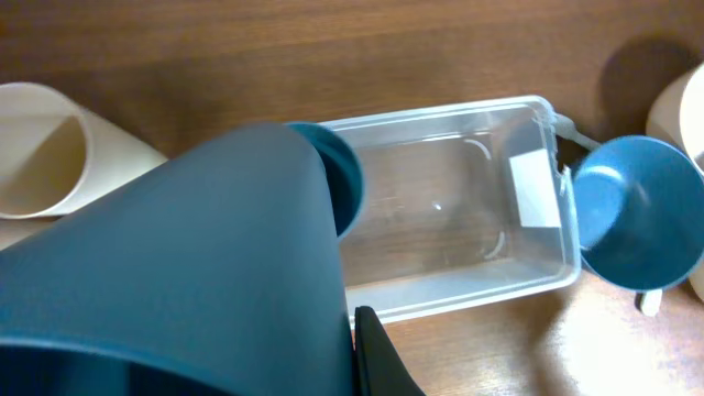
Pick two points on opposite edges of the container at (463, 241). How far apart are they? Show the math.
Real span ≈ 18.5 cm
Edges: (440, 107), (468, 306)
Apparent span = √((468 - 440)² + (306 - 107)²) = 201 px
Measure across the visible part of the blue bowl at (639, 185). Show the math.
Real span ≈ 16.8 cm
Edges: (639, 136), (639, 290)
Apparent span = 290 - 136 = 154 px
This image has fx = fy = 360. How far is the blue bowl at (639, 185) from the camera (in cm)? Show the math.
Distance = focal length · real span / apparent span = 360 · 16.8 / 154 = 39.3 cm
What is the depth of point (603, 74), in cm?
45.9
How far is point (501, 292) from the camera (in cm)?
33.7
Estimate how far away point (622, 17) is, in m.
0.466
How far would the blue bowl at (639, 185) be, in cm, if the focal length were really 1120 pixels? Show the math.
Distance = focal length · real span / apparent span = 1120 · 16.8 / 154 = 122.2 cm
